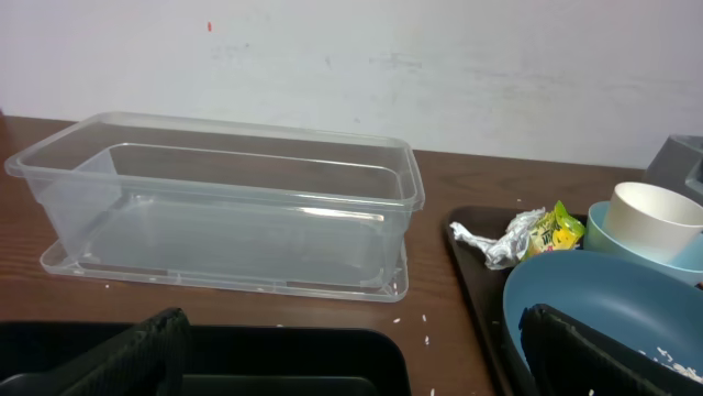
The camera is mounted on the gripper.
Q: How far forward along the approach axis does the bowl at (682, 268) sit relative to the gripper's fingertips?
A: 18.5 centimetres
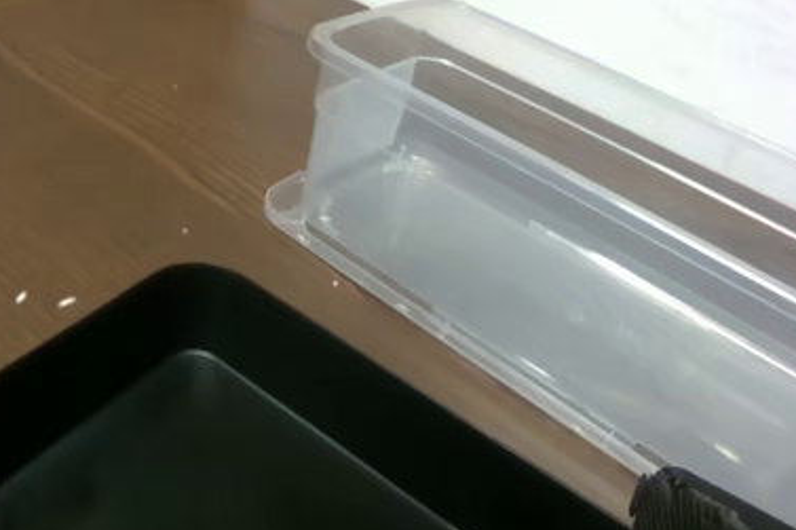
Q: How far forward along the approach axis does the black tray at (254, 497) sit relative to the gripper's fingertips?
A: 10.8 centimetres
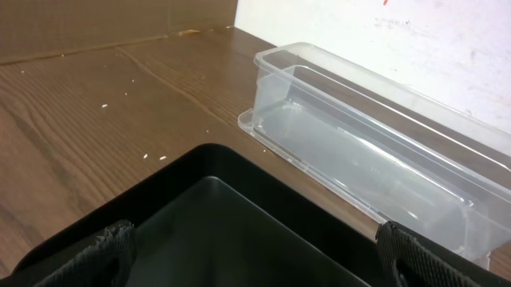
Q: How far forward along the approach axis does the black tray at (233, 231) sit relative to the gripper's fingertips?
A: 10.8 centimetres
